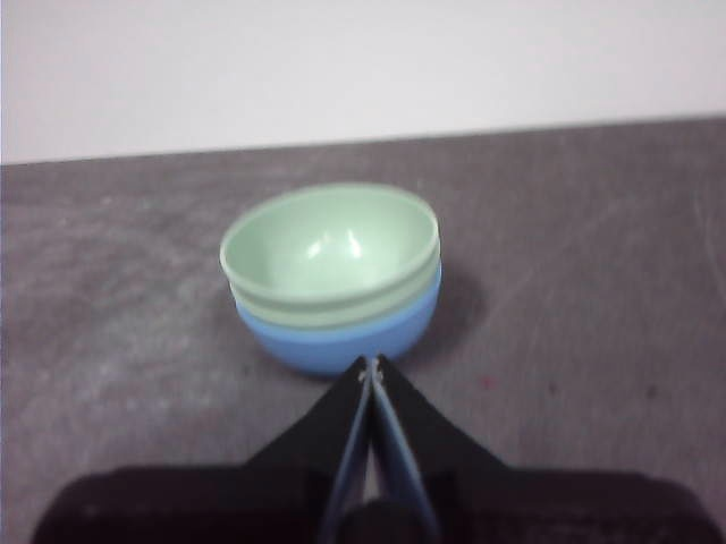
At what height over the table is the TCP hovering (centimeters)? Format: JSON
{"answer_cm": 13.4}
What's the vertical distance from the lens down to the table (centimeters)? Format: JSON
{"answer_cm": 22.5}
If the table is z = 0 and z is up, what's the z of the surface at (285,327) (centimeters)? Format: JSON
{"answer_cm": 5.9}
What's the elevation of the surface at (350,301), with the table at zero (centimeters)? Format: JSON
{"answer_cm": 7.3}
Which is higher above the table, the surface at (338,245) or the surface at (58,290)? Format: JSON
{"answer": "surface at (338,245)"}
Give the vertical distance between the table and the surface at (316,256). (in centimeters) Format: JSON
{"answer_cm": 3.8}
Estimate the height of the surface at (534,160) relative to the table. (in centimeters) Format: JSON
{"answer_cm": 0.0}
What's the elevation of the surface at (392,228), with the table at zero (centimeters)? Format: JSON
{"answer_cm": 6.2}
